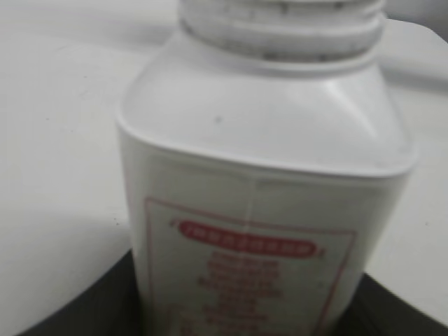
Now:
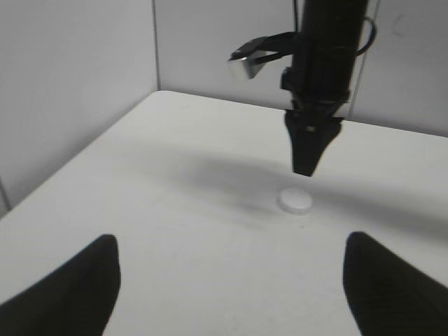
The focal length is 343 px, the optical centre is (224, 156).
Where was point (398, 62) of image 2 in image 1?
out of view
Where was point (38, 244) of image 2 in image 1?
out of view
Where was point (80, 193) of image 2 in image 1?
out of view
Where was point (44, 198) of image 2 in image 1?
out of view
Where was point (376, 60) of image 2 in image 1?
out of view
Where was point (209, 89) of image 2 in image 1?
out of view
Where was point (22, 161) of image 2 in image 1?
out of view
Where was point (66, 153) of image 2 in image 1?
out of view
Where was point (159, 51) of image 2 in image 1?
out of view
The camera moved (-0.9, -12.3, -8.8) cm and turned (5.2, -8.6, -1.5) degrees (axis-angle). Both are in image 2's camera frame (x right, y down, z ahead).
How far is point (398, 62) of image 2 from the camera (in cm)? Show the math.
Same point in image 1: out of view, so can't triangulate
Depth by eye ≈ 59.7 cm
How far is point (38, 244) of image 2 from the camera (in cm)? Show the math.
Same point in image 1: out of view, so can't triangulate
Depth by eye ≈ 35.9 cm
